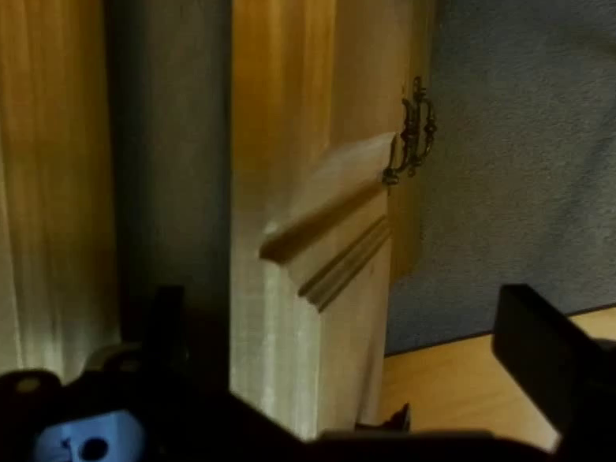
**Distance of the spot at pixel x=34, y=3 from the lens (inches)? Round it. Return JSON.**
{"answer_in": 5}

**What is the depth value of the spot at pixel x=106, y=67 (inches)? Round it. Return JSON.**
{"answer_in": 5}

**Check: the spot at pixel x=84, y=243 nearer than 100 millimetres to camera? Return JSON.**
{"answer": false}

